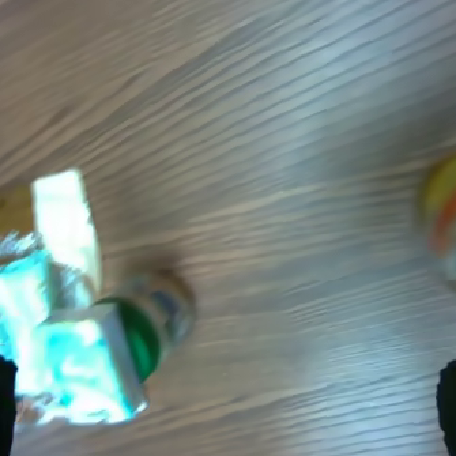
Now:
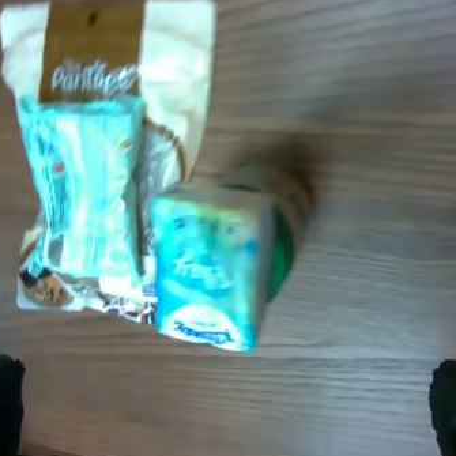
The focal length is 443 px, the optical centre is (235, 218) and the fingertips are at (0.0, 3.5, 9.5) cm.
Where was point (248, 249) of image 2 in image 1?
[100, 345]
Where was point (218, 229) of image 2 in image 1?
[77, 337]
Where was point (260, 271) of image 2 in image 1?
[117, 358]
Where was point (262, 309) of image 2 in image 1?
[132, 384]
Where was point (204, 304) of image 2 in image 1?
[87, 391]
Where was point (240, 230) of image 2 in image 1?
[91, 334]
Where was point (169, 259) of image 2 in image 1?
[54, 366]
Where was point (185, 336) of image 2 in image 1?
[86, 420]
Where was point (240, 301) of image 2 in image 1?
[108, 383]
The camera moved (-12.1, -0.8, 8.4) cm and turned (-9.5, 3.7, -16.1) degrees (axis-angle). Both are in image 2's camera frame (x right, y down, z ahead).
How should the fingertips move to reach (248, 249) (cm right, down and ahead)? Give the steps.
Same point in image 1: (100, 345)
Lens distortion: small
Corrected for the turn = (100, 345) rotated by (9.5, -3.7, 16.1) degrees = (52, 226)
Disparity in x = 52 - 248 = -196 px
Pixels from centre = 52 - 235 = -183 px
Depth = (focal length * move right - pixels from centre * move ahead) / disparity = (443 * (-12.1) - (-183) * 8.4) / (-196) = (-5360.3 - (-1537.2)) / (-196) = -3823.1 / (-196) = 19.5 cm
Right of the camera = (x - centre x) * depth / focal length = (248 - 235) * 19.5 / 443 = 0.6 cm
Down from the camera = (y - centre y) * depth / focal length = (249 - 218) * 19.5 / 443 = 1.4 cm
From the fingertips = (right, down, depth) - fingertips = (0.6, 1.4, 19.5) - (0.0, 3.5, 9.5) = (0.6, -2.1, 10.0) cm
Between the fingers? no
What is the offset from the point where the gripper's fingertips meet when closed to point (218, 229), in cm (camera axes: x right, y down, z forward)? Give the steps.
Same point in image 1: (77, 337)
Lens distortion: small
Corrected for the turn = (77, 337) rotated by (9.5, -3.7, 16.1) degrees = (31, 212)
Disparity in x = 31 - 218 = -187 px
Pixels from centre = 31 - 235 = -204 px
Depth = (focal length * move right - pixels from centre * move ahead) / disparity = (443 * (-12.1) - (-204) * 8.4) / (-187) = (-5360.3 - (-1713.6)) / (-187) = -3646.7 / (-187) = 19.5 cm
Right of the camera = (x - centre x) * depth / focal length = (218 - 235) * 19.5 / 443 = -0.7 cm
Down from the camera = (y - centre y) * depth / focal length = (229 - 218) * 19.5 / 443 = 0.5 cm
From the fingertips = (right, down, depth) - fingertips = (-0.7, 0.5, 19.5) - (0.0, 3.5, 9.5) = (-0.7, -3.0, 10.0) cm
Between the fingers? no
